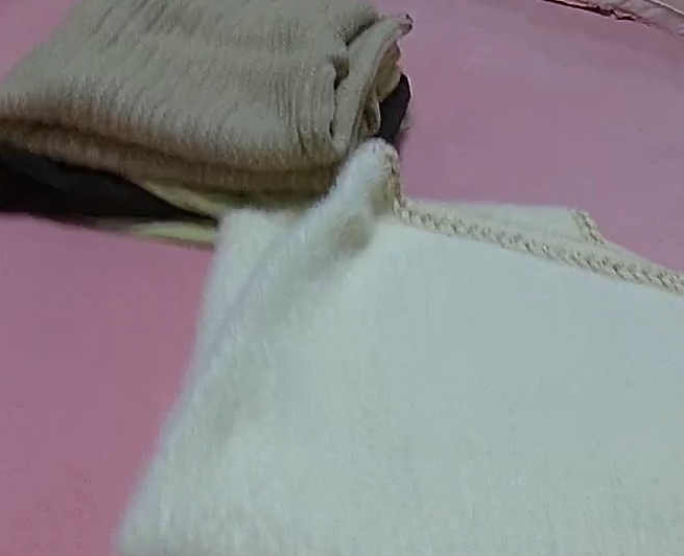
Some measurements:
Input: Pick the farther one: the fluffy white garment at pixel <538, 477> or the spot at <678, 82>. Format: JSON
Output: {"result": "spot at <678, 82>"}
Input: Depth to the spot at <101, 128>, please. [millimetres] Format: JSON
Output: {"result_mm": 355}
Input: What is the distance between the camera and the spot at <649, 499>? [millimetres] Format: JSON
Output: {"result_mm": 230}
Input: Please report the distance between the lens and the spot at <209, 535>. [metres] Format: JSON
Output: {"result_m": 0.185}
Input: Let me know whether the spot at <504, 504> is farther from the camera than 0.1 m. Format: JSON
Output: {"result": true}
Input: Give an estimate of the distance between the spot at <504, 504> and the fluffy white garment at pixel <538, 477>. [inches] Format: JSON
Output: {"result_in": 0.9}
